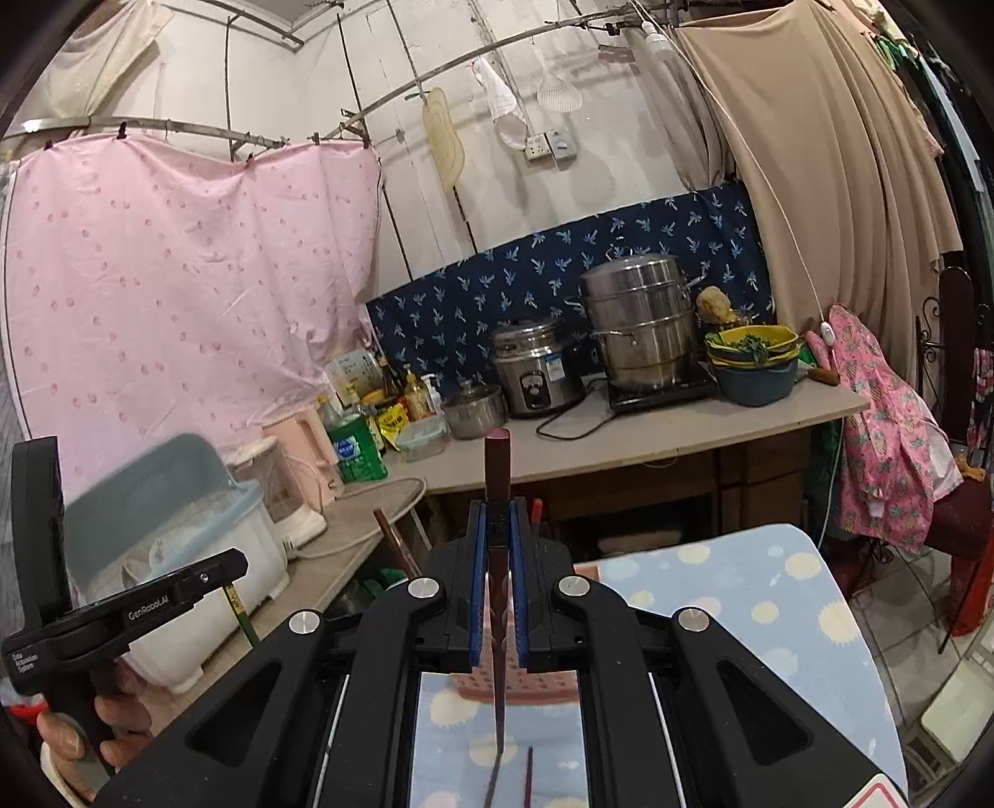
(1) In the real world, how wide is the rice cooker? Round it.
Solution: Looks like 19 cm.
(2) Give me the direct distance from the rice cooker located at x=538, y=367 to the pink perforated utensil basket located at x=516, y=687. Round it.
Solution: roughly 83 cm
